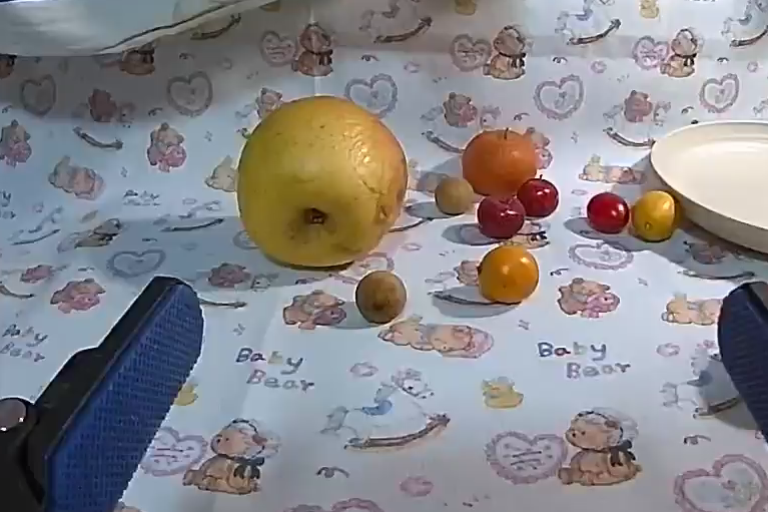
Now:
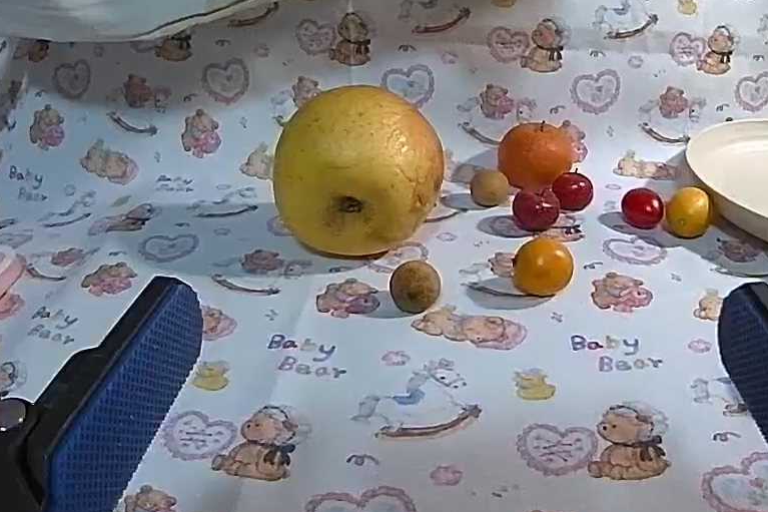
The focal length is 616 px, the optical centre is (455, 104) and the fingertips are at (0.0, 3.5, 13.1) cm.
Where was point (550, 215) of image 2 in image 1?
[515, 223]
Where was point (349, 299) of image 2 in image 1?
[316, 311]
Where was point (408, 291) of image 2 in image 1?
[374, 302]
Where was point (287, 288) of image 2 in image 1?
[254, 300]
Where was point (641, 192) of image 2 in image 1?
[606, 197]
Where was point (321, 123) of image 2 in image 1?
[285, 136]
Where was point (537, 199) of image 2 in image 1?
[501, 207]
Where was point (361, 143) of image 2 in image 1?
[324, 156]
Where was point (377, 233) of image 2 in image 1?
[343, 245]
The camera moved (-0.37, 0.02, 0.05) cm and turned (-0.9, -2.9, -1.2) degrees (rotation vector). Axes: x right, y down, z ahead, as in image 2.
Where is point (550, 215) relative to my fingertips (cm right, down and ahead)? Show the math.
In image 1: (515, 223)
Lens distortion: small
Without the rotation = (515, 223) rotated by (0.9, 2.9, 1.2) degrees = (544, 215)
Shift in x = 544 - 550 = -6 px, too small to triangulate
Estimated depth ≈ 34.6 cm
Right of the camera ≈ 5.4 cm
Down from the camera ≈ 6.4 cm
From the fingertips = (right, down, depth) - fingertips = (5.4, 6.4, 34.6) - (0.0, 3.5, 13.1) = (5.4, 2.9, 21.5) cm
If I closed now, would that point be between the fingertips? no
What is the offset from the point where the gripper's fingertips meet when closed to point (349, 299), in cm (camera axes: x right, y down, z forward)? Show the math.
In image 1: (316, 311)
Lens distortion: small
Without the rotation = (316, 311) rotated by (0.9, 2.9, 1.2) degrees = (345, 296)
Shift in x = 345 - 349 = -4 px, too small to triangulate
Estimated depth ≈ 28.6 cm
Right of the camera ≈ -5.1 cm
Down from the camera ≈ 9.5 cm
From the fingertips = (right, down, depth) - fingertips = (-5.1, 9.5, 28.6) - (0.0, 3.5, 13.1) = (-5.1, 6.0, 15.5) cm
If I closed now, would that point be between the fingertips? no
